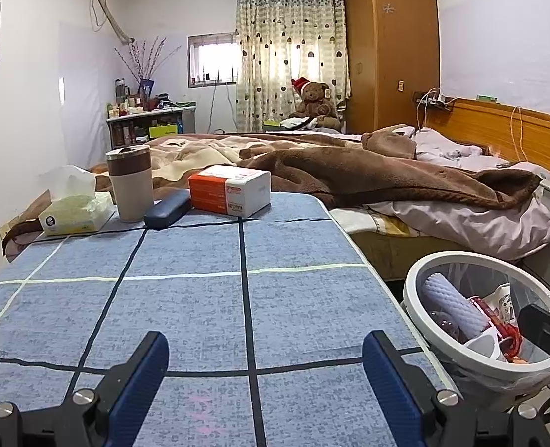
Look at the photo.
- Compute the depth of the blue checked cloth near (179, 309) in camera coordinates. [centimeters] Round it.
- 30 cm
- What is the distance between the camera and the dark case near (168, 208) in centimeters? Round it.
- 53 cm
- How far from the camera would you say the orange box near (230, 191) is in centimeters? Round it.
- 52 cm
- is the cup near (130, 185) closer than 100 cm to the camera
(yes/no)
- yes
- Which one is deeper in the image, the tissue pack near (72, 215) or point (42, 159)?
- point (42, 159)
- Let me know how far beyond point (519, 172) point (133, 142) sits along the viewing direction. [centimeters] Round it.
- 163 cm
- Where along the depth axis is point (71, 31), counting from the camera in centimeters? Round it.
- 151 cm
